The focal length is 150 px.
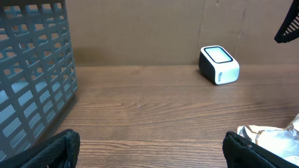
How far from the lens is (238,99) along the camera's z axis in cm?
40.7

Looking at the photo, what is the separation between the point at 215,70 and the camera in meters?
0.45

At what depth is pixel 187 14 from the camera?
1.758ft

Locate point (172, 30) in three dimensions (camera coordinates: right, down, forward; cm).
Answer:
(8.4, -20.0, 56.7)

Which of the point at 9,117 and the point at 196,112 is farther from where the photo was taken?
the point at 196,112

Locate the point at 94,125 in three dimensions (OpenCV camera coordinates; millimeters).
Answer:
(-124, 91, 338)

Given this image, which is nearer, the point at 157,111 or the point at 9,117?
the point at 9,117

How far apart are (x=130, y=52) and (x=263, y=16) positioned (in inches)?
19.60

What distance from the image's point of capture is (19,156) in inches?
2.37

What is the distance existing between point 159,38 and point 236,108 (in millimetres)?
363

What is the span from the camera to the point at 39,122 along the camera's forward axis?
10.37 inches

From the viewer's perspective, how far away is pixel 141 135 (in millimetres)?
310

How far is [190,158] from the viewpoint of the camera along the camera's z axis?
26.2 centimetres

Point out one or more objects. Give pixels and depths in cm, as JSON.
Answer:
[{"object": "scanner", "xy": [218, 65], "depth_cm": 45.6}, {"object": "brown cardboard wall", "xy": [140, 28], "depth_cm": 57.1}]

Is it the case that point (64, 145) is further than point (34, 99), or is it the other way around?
point (34, 99)

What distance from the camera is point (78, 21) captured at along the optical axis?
573mm

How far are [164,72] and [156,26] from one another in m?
0.17

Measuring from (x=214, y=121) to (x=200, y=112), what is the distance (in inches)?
1.54
